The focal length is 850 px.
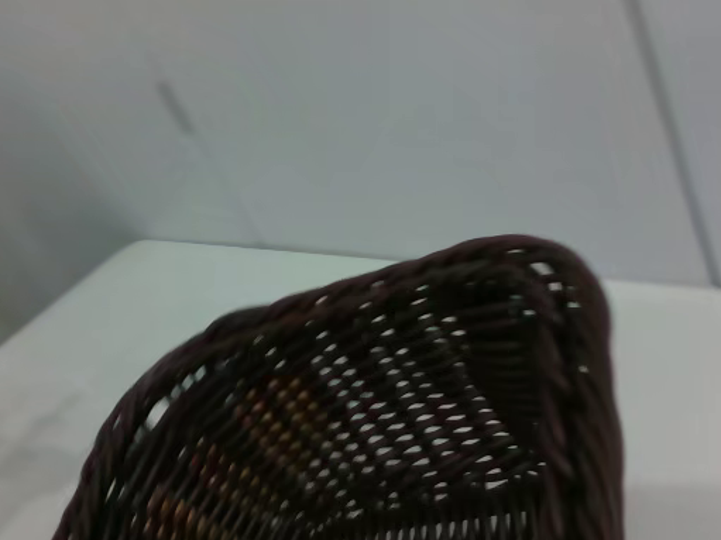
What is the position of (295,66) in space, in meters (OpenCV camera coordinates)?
(-0.042, -0.131, 0.549)

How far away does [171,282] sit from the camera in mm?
769

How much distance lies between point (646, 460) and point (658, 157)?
14.7 centimetres

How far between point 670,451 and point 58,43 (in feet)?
1.903

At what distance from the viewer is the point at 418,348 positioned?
38.4cm

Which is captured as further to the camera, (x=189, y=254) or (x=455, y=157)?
(x=189, y=254)

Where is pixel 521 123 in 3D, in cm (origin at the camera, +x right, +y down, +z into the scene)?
(8.7, -7.9, 46.5)

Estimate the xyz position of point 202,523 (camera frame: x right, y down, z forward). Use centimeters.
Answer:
(-7.5, 12.0, 40.4)

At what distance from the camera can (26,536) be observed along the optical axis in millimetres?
538

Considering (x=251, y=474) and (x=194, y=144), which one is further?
(x=194, y=144)

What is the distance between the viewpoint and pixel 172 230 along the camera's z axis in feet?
2.752

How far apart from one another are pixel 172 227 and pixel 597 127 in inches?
19.73

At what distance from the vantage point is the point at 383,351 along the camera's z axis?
1.280 ft

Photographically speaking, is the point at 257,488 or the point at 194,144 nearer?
the point at 257,488

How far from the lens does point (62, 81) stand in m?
0.763

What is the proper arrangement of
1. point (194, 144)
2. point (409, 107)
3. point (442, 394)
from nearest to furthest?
point (442, 394), point (409, 107), point (194, 144)

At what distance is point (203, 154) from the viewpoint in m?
0.700

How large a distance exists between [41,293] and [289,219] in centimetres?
70.6

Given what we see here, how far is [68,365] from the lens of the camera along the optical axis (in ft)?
2.343

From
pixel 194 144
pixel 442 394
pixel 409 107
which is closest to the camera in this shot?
pixel 442 394

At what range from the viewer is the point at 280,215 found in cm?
69.3

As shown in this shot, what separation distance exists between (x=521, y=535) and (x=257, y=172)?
381 millimetres

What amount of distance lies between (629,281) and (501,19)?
0.561 ft
